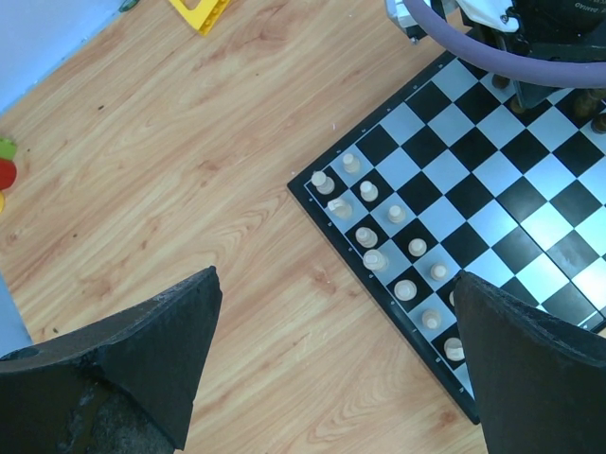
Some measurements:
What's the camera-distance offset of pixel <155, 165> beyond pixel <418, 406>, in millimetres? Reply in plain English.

Pixel <155, 165> is farther by 118 millimetres.

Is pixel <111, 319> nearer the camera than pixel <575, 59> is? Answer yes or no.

Yes.

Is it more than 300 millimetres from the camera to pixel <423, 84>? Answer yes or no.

Yes.

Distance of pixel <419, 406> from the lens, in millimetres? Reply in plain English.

I'd estimate 365 millimetres.

